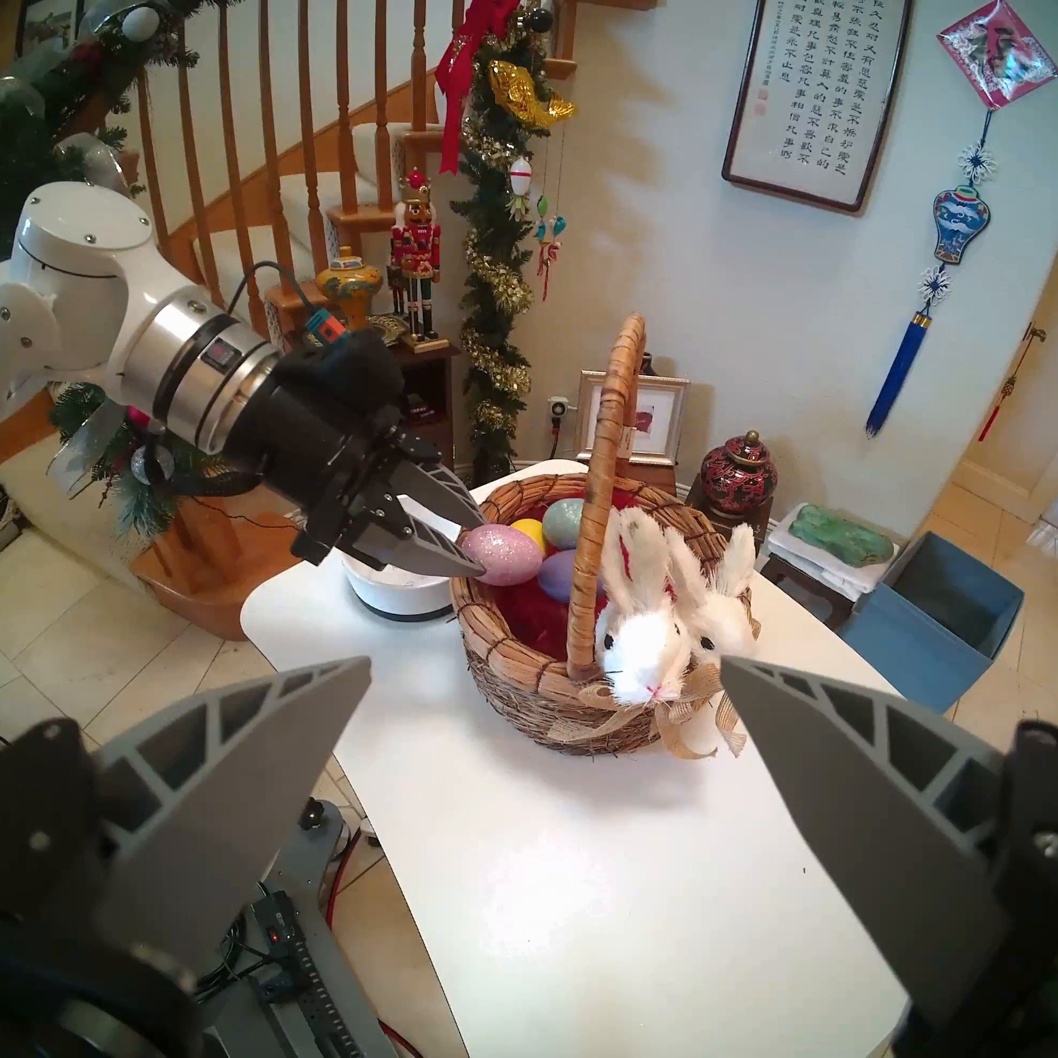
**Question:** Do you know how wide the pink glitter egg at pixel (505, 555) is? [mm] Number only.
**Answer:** 41

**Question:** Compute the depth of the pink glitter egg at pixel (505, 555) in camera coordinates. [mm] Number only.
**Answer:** 341

